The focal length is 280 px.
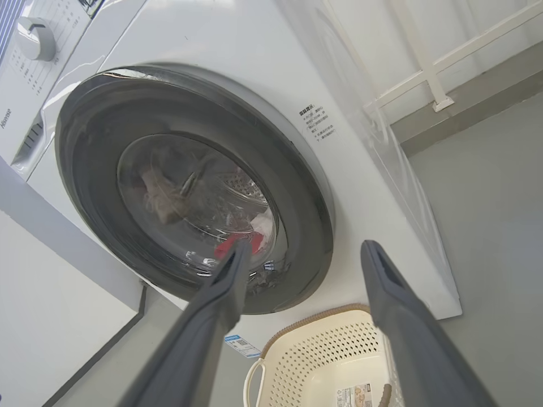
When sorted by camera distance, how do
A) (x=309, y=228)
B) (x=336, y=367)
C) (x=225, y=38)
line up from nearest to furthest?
(x=225, y=38) → (x=309, y=228) → (x=336, y=367)

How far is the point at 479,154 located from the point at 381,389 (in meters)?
0.73

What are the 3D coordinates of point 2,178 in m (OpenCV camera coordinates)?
(-1.358, -0.128, 1.457)

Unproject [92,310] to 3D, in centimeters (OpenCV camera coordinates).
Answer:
(-97.1, 58.2, 156.1)

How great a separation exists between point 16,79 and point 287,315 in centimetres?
62.4

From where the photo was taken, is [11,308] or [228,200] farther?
[11,308]

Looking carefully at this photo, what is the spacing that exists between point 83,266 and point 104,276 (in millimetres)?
122

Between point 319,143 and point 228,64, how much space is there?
0.14 m

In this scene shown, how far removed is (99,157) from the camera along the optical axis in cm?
44.6

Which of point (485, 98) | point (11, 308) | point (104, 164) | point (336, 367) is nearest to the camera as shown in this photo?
point (104, 164)

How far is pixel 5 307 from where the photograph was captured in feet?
4.81

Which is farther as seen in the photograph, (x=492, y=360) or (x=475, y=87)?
(x=475, y=87)

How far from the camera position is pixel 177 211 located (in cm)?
56.6

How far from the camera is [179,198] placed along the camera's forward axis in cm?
54.6

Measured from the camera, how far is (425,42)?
925mm

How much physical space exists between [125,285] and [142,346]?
0.48m

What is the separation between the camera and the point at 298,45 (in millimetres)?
297

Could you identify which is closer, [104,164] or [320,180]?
[320,180]

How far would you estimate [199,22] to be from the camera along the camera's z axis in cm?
31.2

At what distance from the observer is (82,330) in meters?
1.58

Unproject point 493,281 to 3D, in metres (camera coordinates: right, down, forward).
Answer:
(0.431, 0.152, 0.490)

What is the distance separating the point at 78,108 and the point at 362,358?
0.64 m

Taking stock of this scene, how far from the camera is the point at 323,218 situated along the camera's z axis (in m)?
0.36
